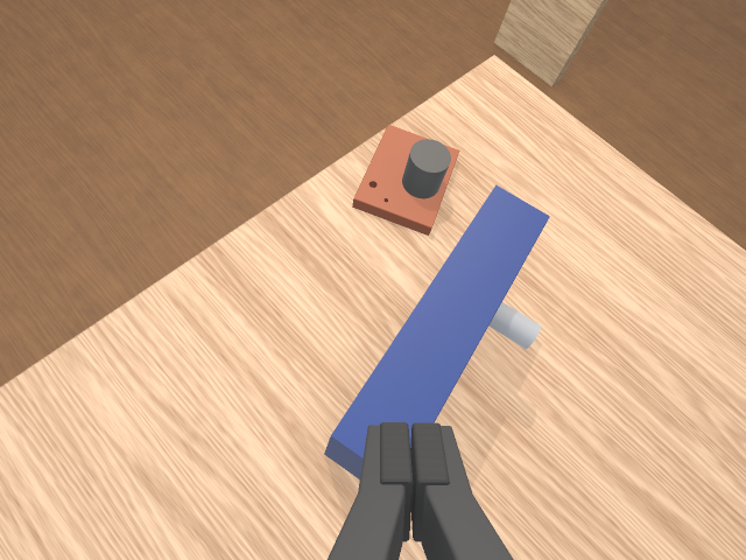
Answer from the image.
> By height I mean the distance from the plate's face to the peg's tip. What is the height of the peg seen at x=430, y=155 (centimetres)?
Approx. 3.8 cm.
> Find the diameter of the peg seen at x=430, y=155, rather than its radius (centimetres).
Approx. 3.5 cm.
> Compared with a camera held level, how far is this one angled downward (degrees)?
Approx. 64 degrees.
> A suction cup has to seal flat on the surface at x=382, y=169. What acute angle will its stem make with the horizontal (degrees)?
Approx. 90 degrees.
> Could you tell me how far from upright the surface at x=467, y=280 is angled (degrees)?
Approx. 90 degrees.
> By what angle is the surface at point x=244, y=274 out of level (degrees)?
Approx. 0 degrees.
